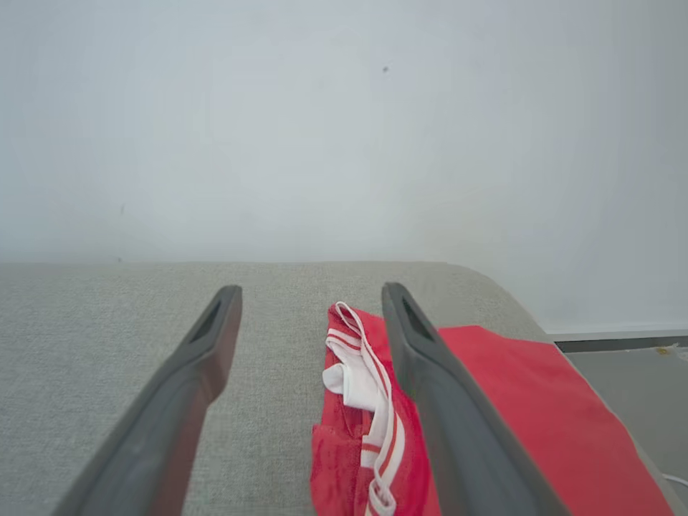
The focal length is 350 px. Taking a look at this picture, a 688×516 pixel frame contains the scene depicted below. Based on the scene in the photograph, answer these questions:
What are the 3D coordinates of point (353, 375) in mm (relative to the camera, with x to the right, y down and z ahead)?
(6, 74, 219)

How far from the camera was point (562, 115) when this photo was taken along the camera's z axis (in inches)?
20.54

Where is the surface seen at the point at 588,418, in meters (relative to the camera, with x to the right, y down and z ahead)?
(0.160, 0.105, 0.227)

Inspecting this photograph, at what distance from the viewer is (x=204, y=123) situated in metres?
0.473

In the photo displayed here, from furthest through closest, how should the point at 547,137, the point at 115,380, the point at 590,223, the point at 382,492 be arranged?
the point at 590,223
the point at 547,137
the point at 115,380
the point at 382,492

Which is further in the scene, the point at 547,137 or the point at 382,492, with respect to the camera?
the point at 547,137

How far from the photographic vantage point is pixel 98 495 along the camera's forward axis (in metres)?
0.049

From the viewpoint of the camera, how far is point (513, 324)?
1.173 feet

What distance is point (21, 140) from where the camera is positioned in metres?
0.450

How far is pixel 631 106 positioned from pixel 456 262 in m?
0.325

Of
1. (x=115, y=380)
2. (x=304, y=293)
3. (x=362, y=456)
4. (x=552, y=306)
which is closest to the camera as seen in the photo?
(x=362, y=456)

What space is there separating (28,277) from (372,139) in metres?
0.442

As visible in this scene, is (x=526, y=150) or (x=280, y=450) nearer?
(x=280, y=450)

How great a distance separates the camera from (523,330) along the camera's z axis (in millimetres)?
349

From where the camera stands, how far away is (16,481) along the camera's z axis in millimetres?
170

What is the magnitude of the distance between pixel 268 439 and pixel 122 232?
1.509ft

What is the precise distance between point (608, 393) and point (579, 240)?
34.0 centimetres

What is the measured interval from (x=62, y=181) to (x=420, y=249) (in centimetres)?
54.7

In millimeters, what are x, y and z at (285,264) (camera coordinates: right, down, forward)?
(-68, 7, 409)

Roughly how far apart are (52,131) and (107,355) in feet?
1.224

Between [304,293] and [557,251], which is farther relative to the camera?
[557,251]

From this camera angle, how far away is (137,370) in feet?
0.797

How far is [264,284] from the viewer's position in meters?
0.362
